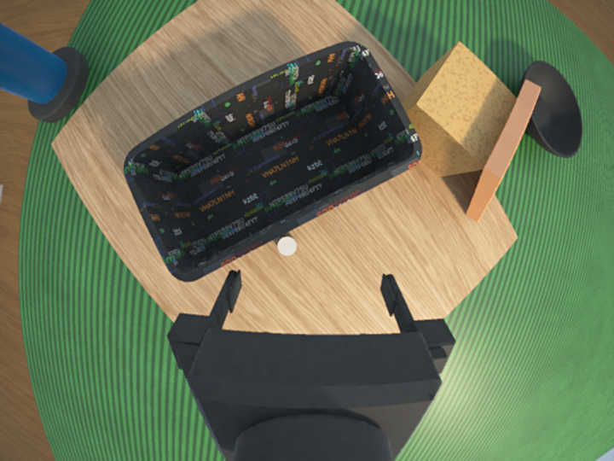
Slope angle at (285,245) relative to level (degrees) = 0
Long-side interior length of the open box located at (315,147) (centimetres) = 15.8
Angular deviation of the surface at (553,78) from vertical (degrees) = 24
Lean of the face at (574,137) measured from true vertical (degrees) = 22
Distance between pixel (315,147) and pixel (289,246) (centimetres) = 8.6
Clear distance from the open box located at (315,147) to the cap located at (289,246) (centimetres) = 0.8
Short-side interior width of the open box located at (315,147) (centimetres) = 7.9
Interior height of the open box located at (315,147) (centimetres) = 8.4
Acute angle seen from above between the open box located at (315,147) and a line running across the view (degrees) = 27
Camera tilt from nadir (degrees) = 6
